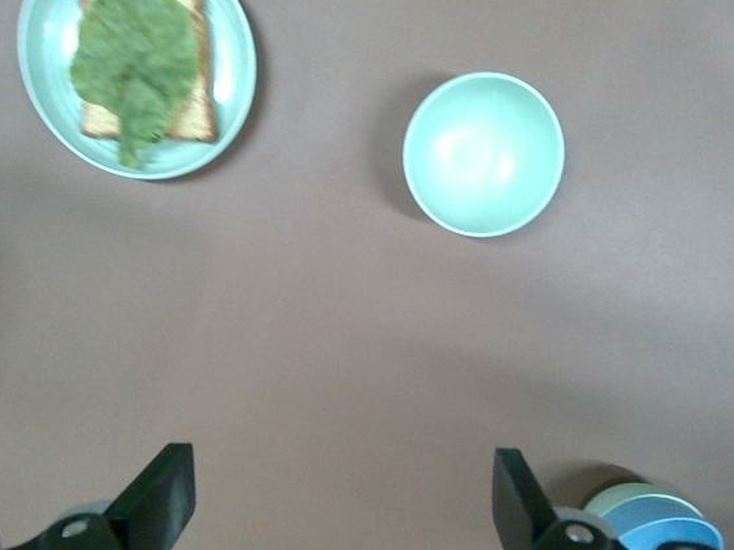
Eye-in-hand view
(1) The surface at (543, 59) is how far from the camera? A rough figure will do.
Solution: About 466 mm.
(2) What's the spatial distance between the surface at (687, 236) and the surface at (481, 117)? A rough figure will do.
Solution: About 243 mm.
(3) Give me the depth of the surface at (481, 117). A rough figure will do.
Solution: About 459 mm.
